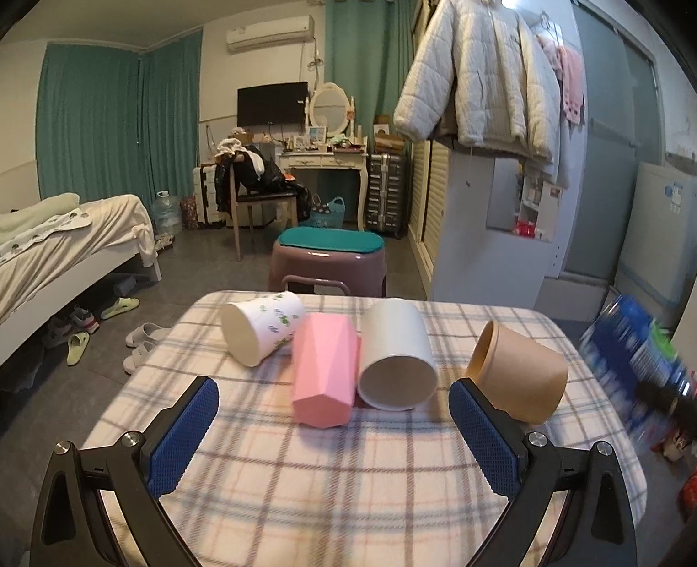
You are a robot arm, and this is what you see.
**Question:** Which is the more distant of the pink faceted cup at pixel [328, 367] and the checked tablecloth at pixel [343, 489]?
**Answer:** pink faceted cup

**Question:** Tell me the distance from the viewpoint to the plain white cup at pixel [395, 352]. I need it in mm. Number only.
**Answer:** 217

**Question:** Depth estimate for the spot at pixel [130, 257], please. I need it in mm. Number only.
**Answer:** 1254

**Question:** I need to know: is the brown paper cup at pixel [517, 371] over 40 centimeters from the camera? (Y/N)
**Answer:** N.

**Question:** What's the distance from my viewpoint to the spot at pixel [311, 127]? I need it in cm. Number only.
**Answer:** 230.9

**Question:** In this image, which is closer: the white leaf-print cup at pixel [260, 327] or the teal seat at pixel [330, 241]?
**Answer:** white leaf-print cup

